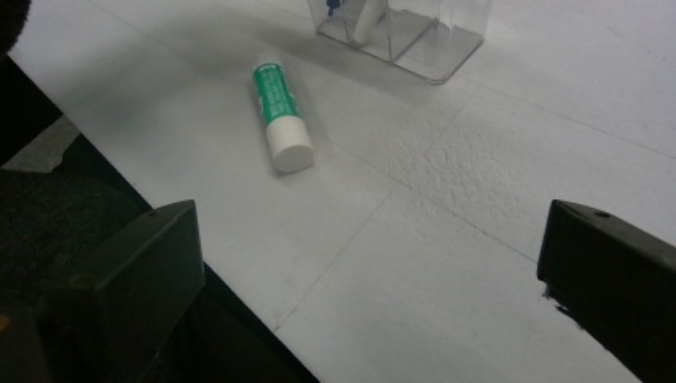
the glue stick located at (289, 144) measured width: 0.8 inches
